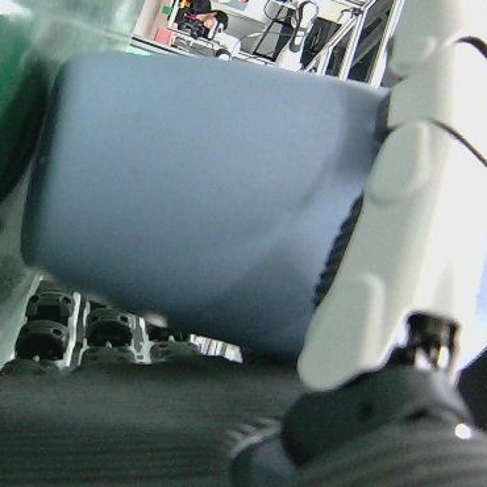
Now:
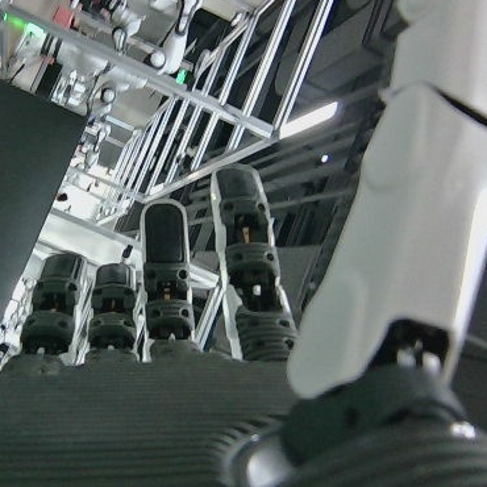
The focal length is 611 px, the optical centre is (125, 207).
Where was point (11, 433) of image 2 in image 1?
on the gripper
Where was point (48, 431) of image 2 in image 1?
on the gripper
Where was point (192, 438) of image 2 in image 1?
on the gripper
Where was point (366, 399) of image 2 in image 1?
on the gripper
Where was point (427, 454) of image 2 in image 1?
on the gripper
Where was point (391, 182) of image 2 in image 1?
on the gripper
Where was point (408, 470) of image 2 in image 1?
on the gripper
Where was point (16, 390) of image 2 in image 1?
on the gripper
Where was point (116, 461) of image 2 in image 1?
on the gripper
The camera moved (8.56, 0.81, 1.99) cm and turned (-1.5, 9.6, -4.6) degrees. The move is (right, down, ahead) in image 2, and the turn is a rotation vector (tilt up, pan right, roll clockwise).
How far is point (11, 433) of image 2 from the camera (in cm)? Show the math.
Same point in image 1: it moves with the camera, so can't triangulate
Depth ≈ 8.3 cm
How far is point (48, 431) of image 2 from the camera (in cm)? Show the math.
Same point in image 1: it moves with the camera, so can't triangulate
Depth ≈ 8.3 cm
